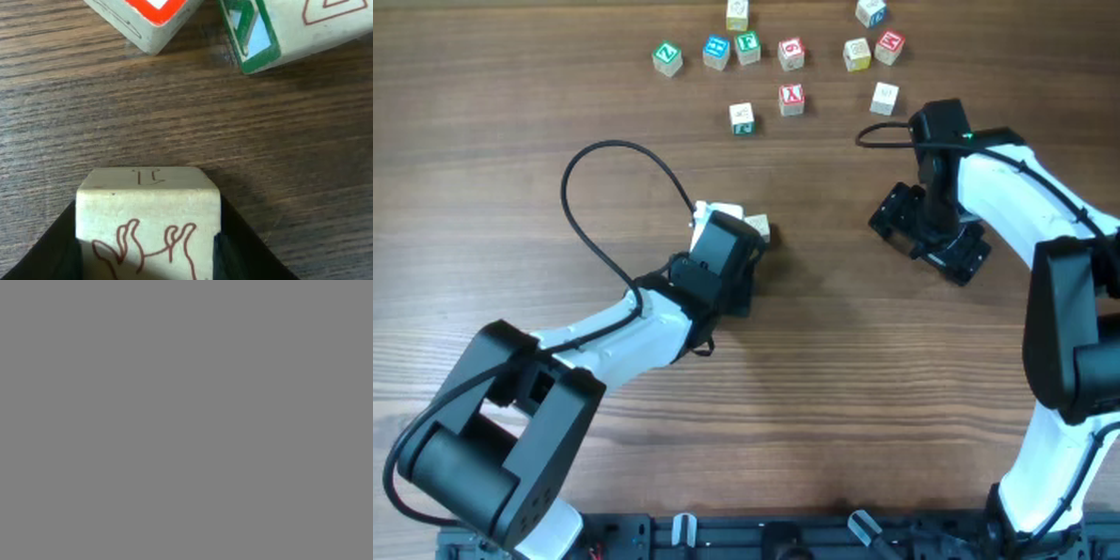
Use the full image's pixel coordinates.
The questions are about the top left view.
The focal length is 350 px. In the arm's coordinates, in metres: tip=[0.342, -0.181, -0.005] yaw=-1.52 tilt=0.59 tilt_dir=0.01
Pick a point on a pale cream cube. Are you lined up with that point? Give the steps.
Pale cream cube: at (149, 223)
Spot straight below the gripper: (150, 217)
Offset right in the picture ≈ -0.001 m
Offset up in the picture ≈ 0.004 m
Picture right, in the arm's axes = (cos(yaw), sin(yaw)) = (cos(-1.52), sin(-1.52)) = (0.051, -0.999)
Picture up, in the arm's axes = (-sin(yaw), cos(yaw)) = (0.999, 0.051)
Move = offset right × picture right + offset up × picture up = -0.001 × (0.051, -0.999) + 0.004 × (0.999, 0.051) = (0.004, 0.001) m
Goal = tip + move = (0.342, -0.181) + (0.004, 0.001) = (0.346, -0.180) m
Distance to move = √(0.004² + 0.001²) = 0.004 m
Lined up (within 0.02 m)? 0.004 < 0.02, so yes
